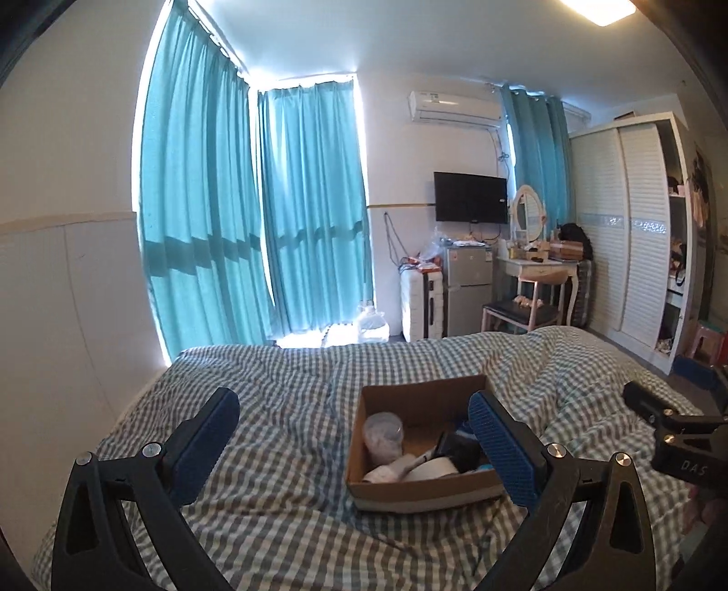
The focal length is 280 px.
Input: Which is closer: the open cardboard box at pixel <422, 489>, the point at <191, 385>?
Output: The open cardboard box at pixel <422, 489>, it seems.
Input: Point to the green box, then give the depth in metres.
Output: I can't tell, because I don't see any green box.
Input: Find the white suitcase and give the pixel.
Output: <420, 305>
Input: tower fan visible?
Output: no
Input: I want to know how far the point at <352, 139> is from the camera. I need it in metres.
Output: 2.17 m.
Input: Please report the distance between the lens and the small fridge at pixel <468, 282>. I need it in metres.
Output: 2.06 m.
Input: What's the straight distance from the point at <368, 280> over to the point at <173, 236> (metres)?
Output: roughly 1.78 m
